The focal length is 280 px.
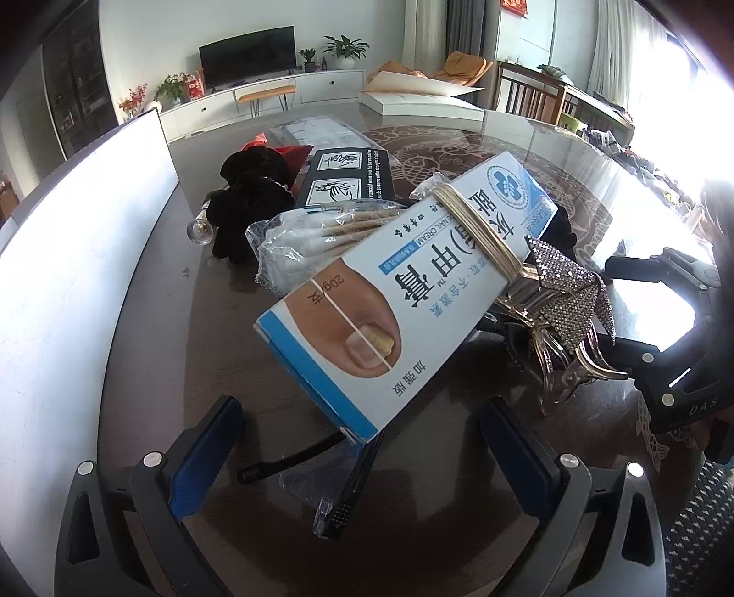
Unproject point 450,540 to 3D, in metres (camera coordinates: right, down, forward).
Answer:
(0.035, 0.086, 0.082)

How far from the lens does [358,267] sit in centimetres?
7.4

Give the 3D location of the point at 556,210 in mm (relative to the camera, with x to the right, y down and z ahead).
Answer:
(99, -55, 109)

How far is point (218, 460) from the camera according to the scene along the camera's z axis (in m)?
0.08

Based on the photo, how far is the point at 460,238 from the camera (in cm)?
8.6

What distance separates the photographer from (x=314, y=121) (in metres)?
0.32

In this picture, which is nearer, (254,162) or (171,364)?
(171,364)

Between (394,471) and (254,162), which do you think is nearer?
(394,471)

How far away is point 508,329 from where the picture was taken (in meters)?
0.10

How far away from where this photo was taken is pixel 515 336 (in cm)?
10.6

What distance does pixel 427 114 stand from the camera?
1.243ft

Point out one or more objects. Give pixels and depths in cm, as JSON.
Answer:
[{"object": "black comb", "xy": [353, 478], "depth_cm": 7.4}, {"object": "nail-cream box", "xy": [390, 294], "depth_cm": 7.4}]

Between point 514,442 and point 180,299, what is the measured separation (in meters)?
0.19

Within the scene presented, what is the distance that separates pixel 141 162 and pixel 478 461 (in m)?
0.32

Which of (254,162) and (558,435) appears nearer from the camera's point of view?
(558,435)

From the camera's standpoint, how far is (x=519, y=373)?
0.403ft

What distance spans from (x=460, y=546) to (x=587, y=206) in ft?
1.17

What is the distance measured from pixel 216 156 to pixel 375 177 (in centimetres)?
26.5
